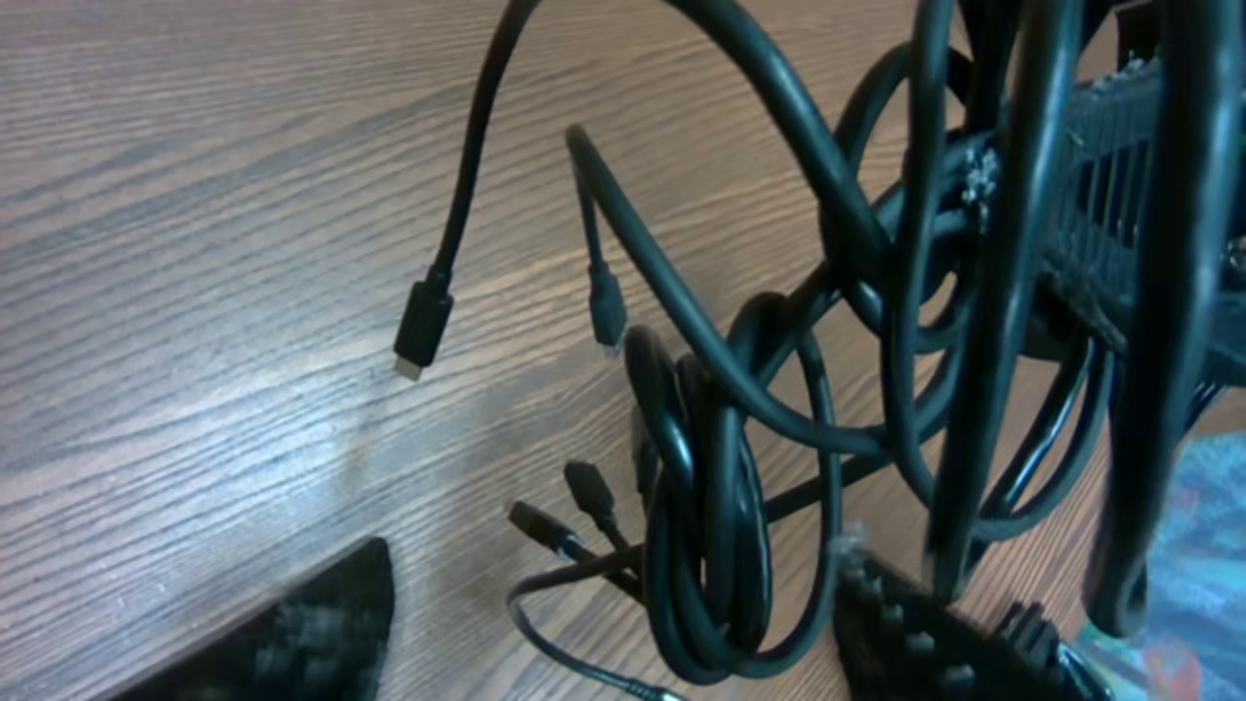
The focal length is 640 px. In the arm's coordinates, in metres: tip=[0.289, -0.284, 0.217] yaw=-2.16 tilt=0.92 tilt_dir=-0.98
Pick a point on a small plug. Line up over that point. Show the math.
Small plug: at (431, 302)
Going straight down, the gripper lands at: (618, 575)
Error right in the picture ≈ -0.023 m
Error up in the picture ≈ 0.068 m
Picture right, in the arm's axes = (cos(yaw), sin(yaw)) = (cos(-2.16), sin(-2.16)) = (-0.556, -0.831)
Picture up, in the arm's axes = (-sin(yaw), cos(yaw)) = (0.831, -0.556)
Move = error right * picture right + error up * picture up = -0.023 * (-0.556, -0.831) + 0.068 * (0.831, -0.556) = (0.069, -0.019) m
New position = tip + move = (0.289, -0.284) + (0.069, -0.019) = (0.358, -0.303) m
Distance to move = sqrt(0.069^2 + (-0.019)^2) = 0.072 m
Lined up to begin with (within 0.02 m)? 0.072 >= 0.02, so no
